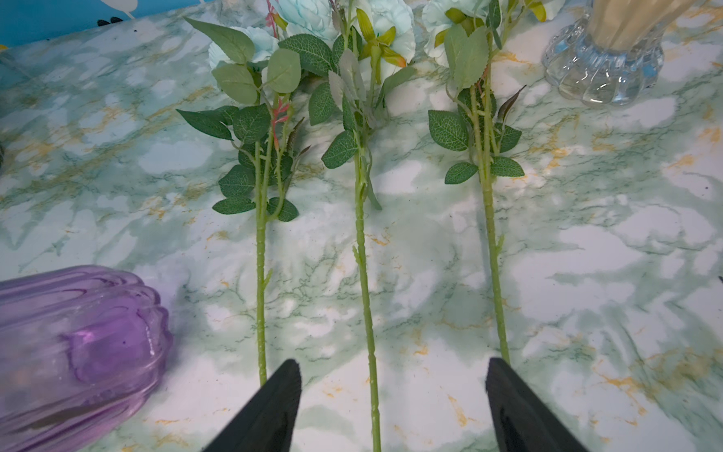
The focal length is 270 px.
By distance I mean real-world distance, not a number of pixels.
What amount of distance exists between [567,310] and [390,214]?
0.14m

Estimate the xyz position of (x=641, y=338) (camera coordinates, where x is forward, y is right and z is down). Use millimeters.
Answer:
(160, 178, 67)

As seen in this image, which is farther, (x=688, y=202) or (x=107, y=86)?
(x=107, y=86)

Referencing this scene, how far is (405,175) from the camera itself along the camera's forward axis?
23.6 cm

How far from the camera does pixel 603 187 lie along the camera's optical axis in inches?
7.74

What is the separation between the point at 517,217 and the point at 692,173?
0.14m

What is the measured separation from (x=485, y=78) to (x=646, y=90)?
143 millimetres

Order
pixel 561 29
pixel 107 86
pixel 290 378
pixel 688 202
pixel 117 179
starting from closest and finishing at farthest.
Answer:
pixel 290 378 → pixel 688 202 → pixel 561 29 → pixel 117 179 → pixel 107 86

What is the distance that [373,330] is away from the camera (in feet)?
0.65

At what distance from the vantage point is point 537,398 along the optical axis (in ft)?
0.23

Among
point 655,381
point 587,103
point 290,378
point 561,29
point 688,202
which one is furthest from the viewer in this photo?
point 561,29

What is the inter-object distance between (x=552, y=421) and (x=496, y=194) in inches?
6.94

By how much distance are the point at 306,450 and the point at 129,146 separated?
33.5 centimetres

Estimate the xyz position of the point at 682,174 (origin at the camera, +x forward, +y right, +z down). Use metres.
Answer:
(0.187, 0.247, -0.037)

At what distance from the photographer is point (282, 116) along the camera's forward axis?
0.27 metres

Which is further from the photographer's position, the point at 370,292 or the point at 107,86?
the point at 107,86

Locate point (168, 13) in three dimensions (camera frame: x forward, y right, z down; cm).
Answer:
(40.7, -27.1, -28.1)

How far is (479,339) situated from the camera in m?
0.18

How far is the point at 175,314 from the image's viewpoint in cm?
23.7

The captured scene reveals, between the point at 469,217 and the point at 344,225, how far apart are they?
10.2 centimetres

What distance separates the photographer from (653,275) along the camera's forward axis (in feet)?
0.56

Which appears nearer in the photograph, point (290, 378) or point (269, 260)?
point (290, 378)

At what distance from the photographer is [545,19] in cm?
25.5
